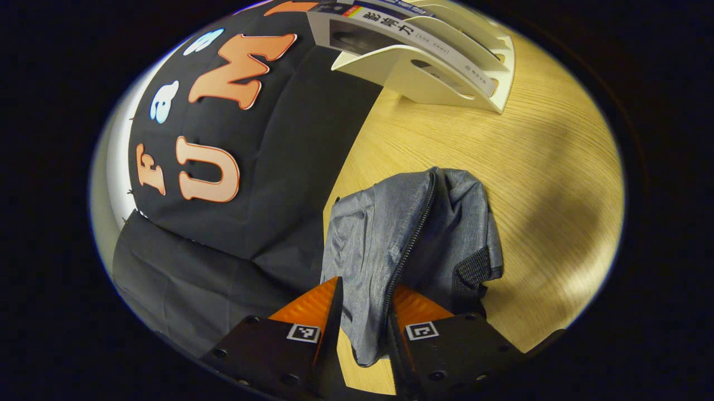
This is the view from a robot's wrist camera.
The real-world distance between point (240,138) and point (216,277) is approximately 31.7 inches.
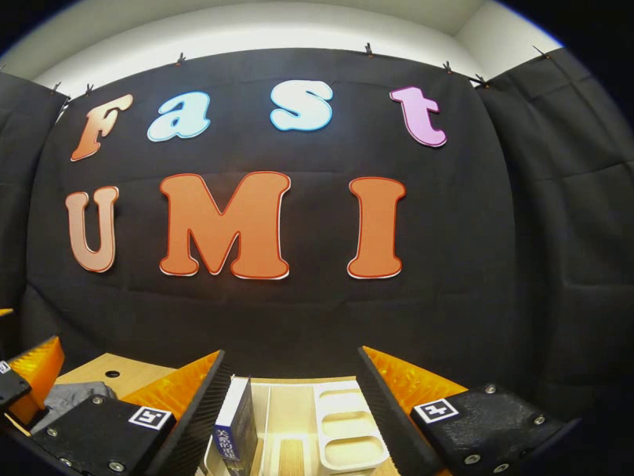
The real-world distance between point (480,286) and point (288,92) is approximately 36.7 inches.
